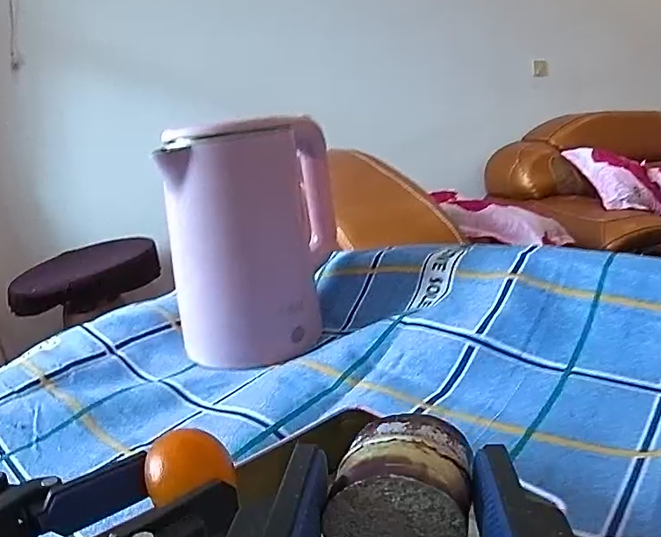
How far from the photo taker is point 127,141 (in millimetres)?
2157

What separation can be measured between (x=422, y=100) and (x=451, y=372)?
2.26 m

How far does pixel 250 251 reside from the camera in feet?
1.50

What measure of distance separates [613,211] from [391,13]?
1.34 metres

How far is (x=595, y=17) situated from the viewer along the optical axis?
256.3cm

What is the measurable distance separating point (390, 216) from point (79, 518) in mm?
1110

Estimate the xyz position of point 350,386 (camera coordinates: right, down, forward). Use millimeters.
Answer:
(15, 91, 410)

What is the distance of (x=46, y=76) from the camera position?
78.45 inches

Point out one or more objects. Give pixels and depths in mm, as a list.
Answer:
- cut dark-skinned fruit (403, 501): 104 mm

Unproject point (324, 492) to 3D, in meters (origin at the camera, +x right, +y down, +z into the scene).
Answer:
(-0.002, 0.049, 0.112)

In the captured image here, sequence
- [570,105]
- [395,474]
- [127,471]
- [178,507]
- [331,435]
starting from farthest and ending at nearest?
[570,105] > [331,435] > [127,471] > [178,507] > [395,474]

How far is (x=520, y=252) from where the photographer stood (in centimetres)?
47.8

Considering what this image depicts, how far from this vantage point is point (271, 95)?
89.89 inches

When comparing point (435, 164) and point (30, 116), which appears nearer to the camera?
point (30, 116)

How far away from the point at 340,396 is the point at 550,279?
0.684ft

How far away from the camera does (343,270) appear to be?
23.07 inches

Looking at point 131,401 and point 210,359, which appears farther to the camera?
point 210,359

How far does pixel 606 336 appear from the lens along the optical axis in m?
0.38
